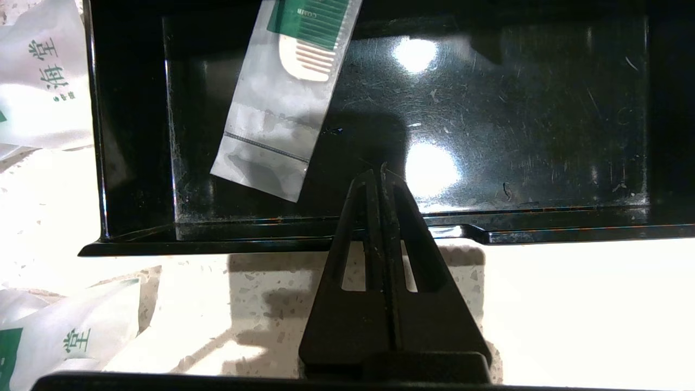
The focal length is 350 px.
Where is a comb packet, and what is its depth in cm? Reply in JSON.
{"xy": [271, 114], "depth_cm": 15.0}
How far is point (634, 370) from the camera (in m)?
0.150
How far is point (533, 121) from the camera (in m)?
0.144
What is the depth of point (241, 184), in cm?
15.5
